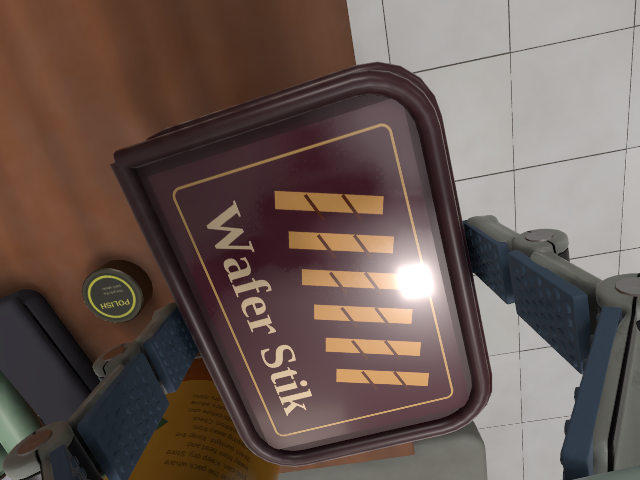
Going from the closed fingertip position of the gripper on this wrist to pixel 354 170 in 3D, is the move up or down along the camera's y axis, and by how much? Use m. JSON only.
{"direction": "up", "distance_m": 0.048}

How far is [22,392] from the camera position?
35.4cm

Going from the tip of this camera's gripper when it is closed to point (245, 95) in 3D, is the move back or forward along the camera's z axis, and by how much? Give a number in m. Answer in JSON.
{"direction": "forward", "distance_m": 0.132}

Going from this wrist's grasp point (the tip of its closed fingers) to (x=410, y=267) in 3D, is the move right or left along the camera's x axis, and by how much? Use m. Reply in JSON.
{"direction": "right", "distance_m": 0.034}

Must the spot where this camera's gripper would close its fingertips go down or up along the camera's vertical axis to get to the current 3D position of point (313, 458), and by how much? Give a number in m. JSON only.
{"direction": "down", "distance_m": 0.081}

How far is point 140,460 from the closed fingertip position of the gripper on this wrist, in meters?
0.210

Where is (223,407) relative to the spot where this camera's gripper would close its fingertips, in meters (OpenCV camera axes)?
(-0.083, 0.118, 0.152)

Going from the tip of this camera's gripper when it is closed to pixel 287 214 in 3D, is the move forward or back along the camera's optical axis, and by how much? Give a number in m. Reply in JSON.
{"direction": "back", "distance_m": 0.023}

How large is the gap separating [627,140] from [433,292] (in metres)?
1.223

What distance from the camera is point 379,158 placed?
0.455 ft

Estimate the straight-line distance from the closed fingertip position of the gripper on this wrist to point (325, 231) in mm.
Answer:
33

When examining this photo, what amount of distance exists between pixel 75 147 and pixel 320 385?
285 millimetres

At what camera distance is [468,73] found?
3.251ft

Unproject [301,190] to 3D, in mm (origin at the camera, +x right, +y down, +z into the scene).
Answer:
(-7, -18, 143)

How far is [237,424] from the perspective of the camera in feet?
0.574

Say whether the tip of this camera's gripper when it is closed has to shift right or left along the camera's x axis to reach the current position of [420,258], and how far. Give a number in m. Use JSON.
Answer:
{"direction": "right", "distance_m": 0.037}

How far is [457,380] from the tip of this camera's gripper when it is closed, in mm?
71

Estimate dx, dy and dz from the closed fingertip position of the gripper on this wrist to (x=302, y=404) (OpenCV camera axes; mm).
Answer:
(-10, 53, 6)

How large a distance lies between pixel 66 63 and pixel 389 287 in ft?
1.003

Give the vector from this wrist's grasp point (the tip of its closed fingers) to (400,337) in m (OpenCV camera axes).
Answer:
(0.032, 0.019, -0.006)
